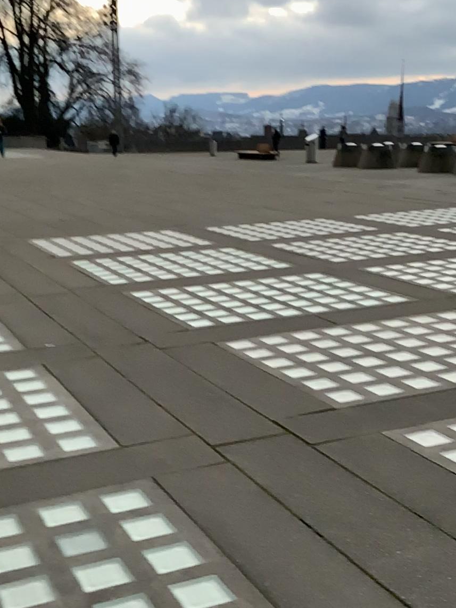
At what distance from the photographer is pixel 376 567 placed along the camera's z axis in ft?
9.88

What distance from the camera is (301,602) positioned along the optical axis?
2794 millimetres

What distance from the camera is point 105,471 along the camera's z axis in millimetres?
3906

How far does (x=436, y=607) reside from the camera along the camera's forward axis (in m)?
2.76

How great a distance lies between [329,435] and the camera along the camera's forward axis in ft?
14.2

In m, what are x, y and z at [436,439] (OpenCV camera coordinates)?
(1.04, 0.68, 4.23)

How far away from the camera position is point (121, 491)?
3689 millimetres

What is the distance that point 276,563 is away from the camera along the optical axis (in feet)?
10.0

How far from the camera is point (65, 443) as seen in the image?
167 inches

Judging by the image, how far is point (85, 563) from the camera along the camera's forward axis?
3.08 metres
